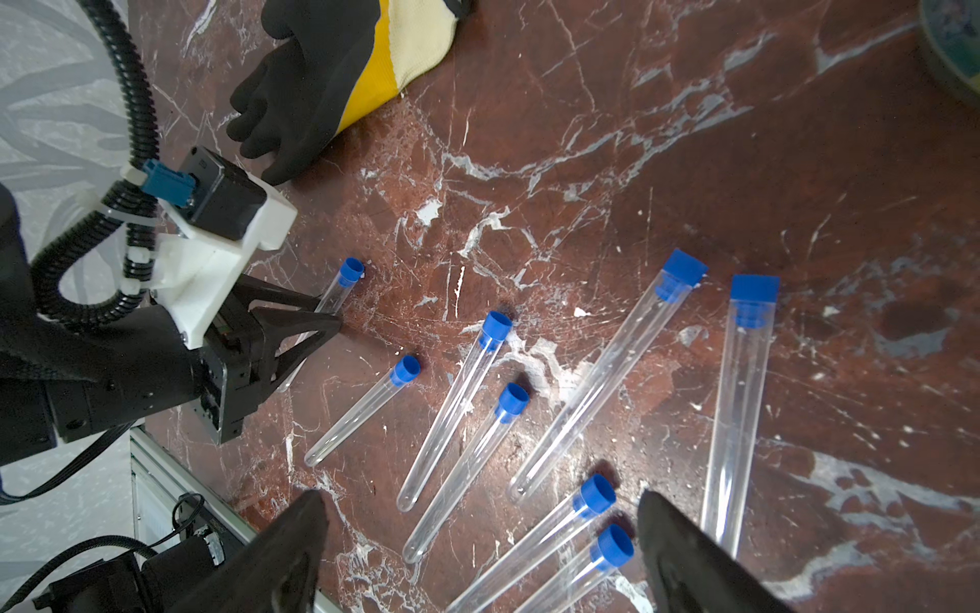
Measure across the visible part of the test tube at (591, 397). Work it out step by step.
Actual size ≈ 16.1 cm
Opposite edges: (517, 503), (692, 257)
Apparent size = √((692 - 517)² + (503 - 257)²) = 302 px
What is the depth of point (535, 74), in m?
0.190
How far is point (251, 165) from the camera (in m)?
0.337
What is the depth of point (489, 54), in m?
0.203
